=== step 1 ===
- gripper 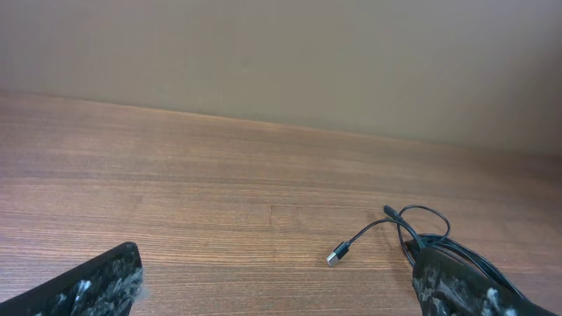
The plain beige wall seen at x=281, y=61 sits 58.1 cm from the camera.
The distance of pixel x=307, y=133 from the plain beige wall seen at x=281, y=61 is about 15.9 cm.
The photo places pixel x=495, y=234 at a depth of 42.7 cm.
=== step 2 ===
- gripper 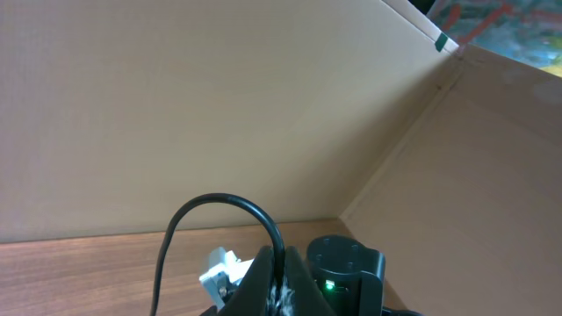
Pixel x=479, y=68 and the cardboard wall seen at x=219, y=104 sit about 77.2 cm from each other.
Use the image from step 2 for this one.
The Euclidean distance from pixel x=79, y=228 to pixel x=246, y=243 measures 43.8 cm.
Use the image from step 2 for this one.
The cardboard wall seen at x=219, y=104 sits 62.8 cm from the camera.
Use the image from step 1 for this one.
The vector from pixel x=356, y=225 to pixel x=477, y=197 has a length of 28.3 cm.
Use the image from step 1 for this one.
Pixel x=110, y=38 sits 52.0 cm from the camera.
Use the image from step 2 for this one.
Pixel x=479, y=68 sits 84.0 cm from the camera.
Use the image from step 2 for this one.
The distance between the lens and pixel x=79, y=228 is 66.4 cm.
